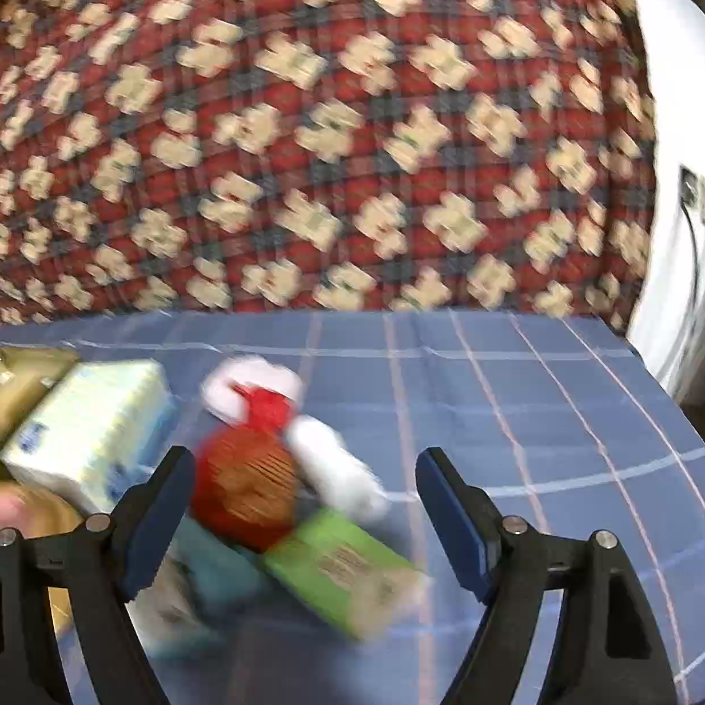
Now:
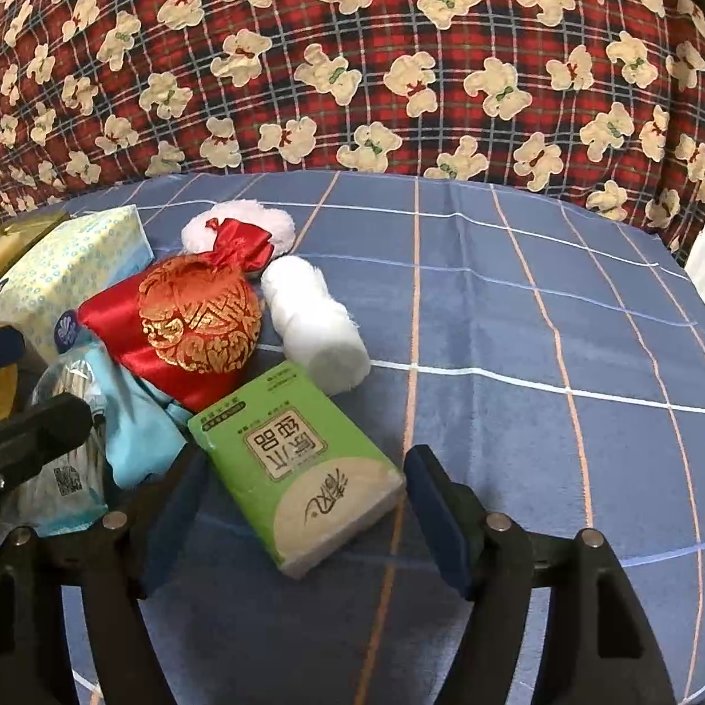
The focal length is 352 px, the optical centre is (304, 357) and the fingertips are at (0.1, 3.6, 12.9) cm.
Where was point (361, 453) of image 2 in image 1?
[398, 565]
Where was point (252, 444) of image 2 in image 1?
[320, 570]
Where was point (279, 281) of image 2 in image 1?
[307, 443]
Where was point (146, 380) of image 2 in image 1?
[221, 532]
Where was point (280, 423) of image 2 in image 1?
[337, 553]
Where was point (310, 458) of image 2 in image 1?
[363, 573]
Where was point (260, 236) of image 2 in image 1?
[280, 400]
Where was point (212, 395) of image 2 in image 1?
[273, 538]
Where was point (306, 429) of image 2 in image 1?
[356, 555]
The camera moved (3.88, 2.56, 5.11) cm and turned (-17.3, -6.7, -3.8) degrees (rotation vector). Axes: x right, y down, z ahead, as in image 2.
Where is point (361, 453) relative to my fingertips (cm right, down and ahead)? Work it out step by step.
Same point in image 1: (398, 565)
Lens distortion: too large to triangulate
Estimated depth ≈ 11.1 cm
Right of the camera = (x − centre x) × depth ÷ focal length = (361 − 304) × 11.1 ÷ 352 = 1.8 cm
Down from the camera = (y − centre y) × depth ÷ focal length = (453 − 357) × 11.1 ÷ 352 = 3.0 cm
Offset = (right, down, depth) − fingertips = (1.8, 3.0, 11.1) − (0.1, 3.6, 12.9) = (1.7, -0.6, -1.8) cm
Is that point where the fingertips would close? yes
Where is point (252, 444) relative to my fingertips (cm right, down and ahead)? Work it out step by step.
Same point in image 1: (320, 570)
Lens distortion: large, but it has little effect on this depth
Corrected for the turn = (320, 570) rotated by (17.3, 6.7, 3.8) degrees = (348, 447)
Shift in x = 348 − 252 = 96 px
Pixels from centre = 348 − 304 = 44 px
Depth = (focal length × move right − pixels from centre × move ahead) ÷ shift = (352 × 3.88 − 44 × 5.11) ÷ 96 = (1365.76 − 224.84) ÷ 96 = 1140.92 ÷ 96 = 11.9 cm
Right of the camera = (x − centre x) × depth ÷ focal length = (252 − 304) × 11.9 ÷ 352 = -1.8 cm
Down from the camera = (y − centre y) × depth ÷ focal length = (444 − 357) × 11.9 ÷ 352 = 2.9 cm
Offset = (right, down, depth) − fingertips = (-1.8, 2.9, 11.9) − (0.1, 3.6, 12.9) = (-1.9, -0.7, -1.0) cm
Is that point where the fingertips would close? yes
